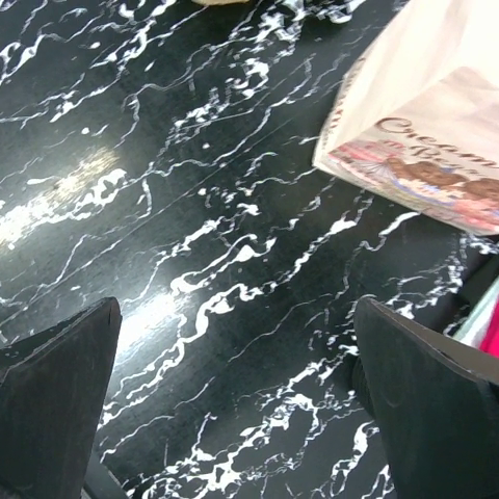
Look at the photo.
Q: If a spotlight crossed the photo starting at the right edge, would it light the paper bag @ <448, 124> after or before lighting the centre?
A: before
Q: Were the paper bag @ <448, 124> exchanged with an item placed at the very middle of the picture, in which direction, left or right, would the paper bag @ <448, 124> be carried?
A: left
